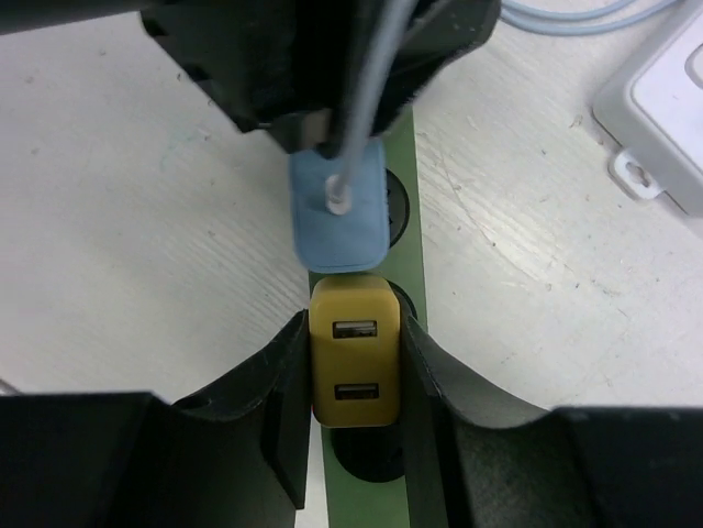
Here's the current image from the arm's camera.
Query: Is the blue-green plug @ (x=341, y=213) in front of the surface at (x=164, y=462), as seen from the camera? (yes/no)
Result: No
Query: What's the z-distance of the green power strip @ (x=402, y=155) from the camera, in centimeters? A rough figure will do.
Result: 16 cm
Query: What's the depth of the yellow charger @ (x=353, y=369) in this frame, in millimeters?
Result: 124 mm
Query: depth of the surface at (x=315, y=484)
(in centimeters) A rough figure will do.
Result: 22 cm
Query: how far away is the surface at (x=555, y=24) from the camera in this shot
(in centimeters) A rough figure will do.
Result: 19 cm
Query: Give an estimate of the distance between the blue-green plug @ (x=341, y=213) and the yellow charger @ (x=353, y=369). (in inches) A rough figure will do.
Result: 2 in
